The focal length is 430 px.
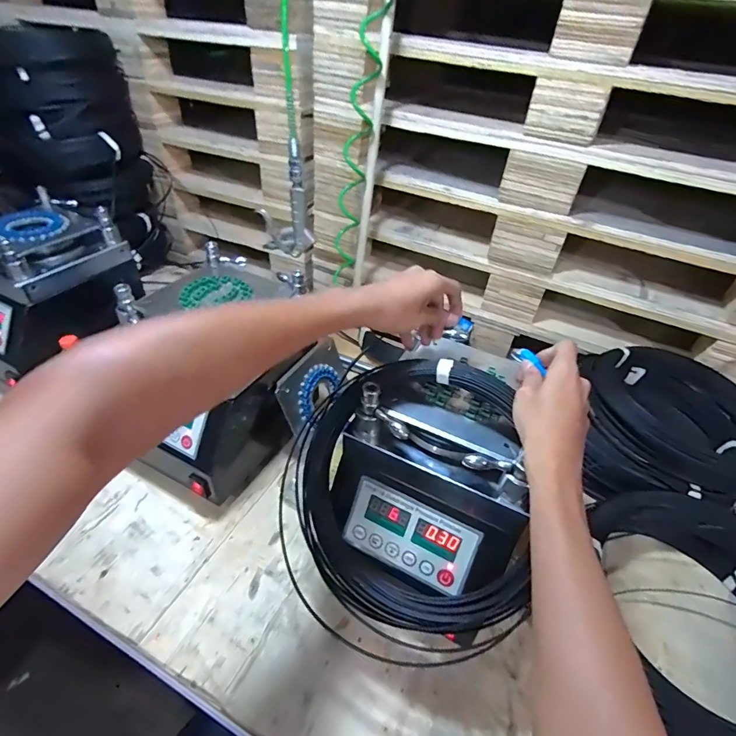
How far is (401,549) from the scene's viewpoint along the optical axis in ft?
1.671

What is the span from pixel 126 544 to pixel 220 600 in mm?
175

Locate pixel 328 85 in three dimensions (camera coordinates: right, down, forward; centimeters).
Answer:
(-8.7, -61.9, 94.1)

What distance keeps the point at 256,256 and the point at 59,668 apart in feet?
4.254

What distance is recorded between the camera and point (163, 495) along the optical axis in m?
0.698

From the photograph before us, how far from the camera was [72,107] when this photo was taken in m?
1.009

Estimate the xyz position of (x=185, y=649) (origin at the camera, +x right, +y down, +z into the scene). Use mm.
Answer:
(-227, 350, 535)

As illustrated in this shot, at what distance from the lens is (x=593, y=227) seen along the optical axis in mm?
827

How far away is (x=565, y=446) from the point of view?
37.7cm

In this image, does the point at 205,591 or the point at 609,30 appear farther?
the point at 609,30

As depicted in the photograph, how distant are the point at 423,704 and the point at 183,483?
0.467 m

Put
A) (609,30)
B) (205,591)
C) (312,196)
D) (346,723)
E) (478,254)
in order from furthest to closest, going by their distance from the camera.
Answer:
(312,196) → (478,254) → (609,30) → (205,591) → (346,723)

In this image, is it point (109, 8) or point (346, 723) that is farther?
point (109, 8)

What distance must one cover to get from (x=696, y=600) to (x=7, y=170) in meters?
1.649

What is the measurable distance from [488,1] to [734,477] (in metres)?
1.338

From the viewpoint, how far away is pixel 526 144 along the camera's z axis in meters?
0.824

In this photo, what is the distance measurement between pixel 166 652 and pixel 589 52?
107.7 cm

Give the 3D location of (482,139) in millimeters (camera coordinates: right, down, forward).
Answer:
(227, -455, 856)

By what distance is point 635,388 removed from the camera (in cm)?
87.9

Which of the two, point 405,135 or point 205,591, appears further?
point 405,135

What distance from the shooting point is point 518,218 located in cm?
88.7

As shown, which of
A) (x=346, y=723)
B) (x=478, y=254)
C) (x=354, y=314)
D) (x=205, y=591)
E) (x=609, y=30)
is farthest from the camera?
(x=478, y=254)

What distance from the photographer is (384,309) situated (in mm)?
431
